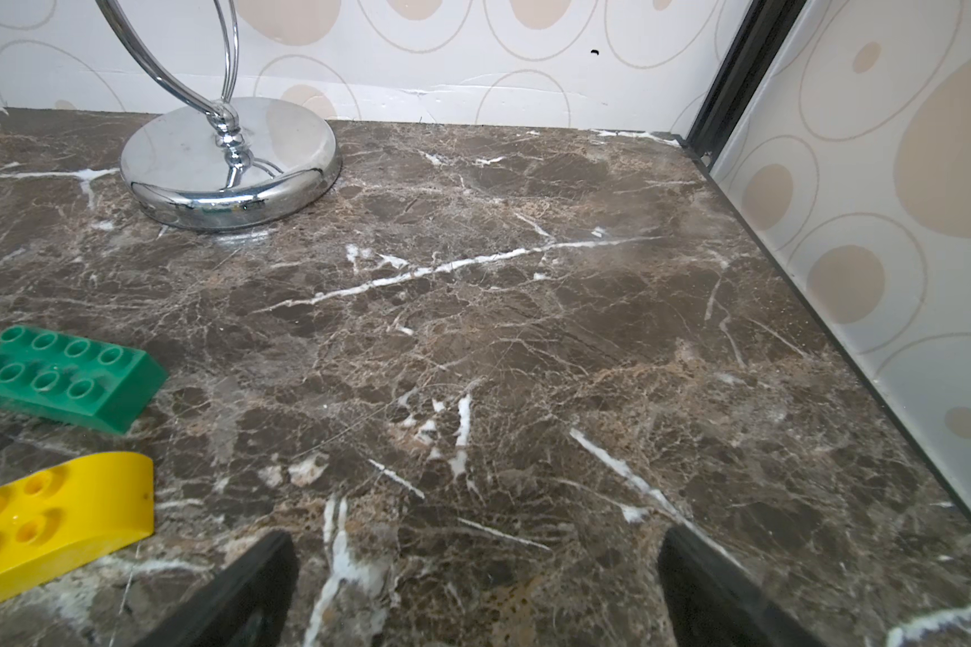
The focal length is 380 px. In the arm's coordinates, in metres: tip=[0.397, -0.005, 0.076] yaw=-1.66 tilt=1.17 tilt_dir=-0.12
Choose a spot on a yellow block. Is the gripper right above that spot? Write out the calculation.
Yellow block: pixel (34, 527)
Spot straight below the gripper: (470, 591)
Gap right in the image ~ -0.153 m
Gap up in the image ~ 0.012 m
Image right, in the arm's axes = (cos(yaw), sin(yaw)) = (cos(-1.66), sin(-1.66)) = (-0.089, -0.996)
Image up, in the arm's axes = (-sin(yaw), cos(yaw)) = (0.996, -0.089)
Move = gap right * image right + gap up * image up = -0.153 * (-0.089, -0.996) + 0.012 * (0.996, -0.089) = (0.026, 0.151) m
New position = tip + move = (0.397, -0.005) + (0.026, 0.151) = (0.423, 0.146) m
Distance to move = sqrt(0.026**2 + 0.151**2) = 0.153 m
Lined up (within 0.02 m)? 0.153 >= 0.02, so no
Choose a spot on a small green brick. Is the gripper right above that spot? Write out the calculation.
Small green brick: pixel (56, 376)
Spot straight below the gripper: (470, 591)
Gap right in the image ~ -0.181 m
Gap up in the image ~ 0.067 m
Image right, in the arm's axes = (cos(yaw), sin(yaw)) = (cos(-1.66), sin(-1.66)) = (-0.089, -0.996)
Image up, in the arm's axes = (-sin(yaw), cos(yaw)) = (0.996, -0.089)
Move = gap right * image right + gap up * image up = -0.181 * (-0.089, -0.996) + 0.067 * (0.996, -0.089) = (0.083, 0.174) m
New position = tip + move = (0.397, -0.005) + (0.083, 0.174) = (0.480, 0.169) m
Distance to move = sqrt(0.083**2 + 0.174**2) = 0.193 m
Lined up (within 0.02 m)? 0.193 >= 0.02, so no
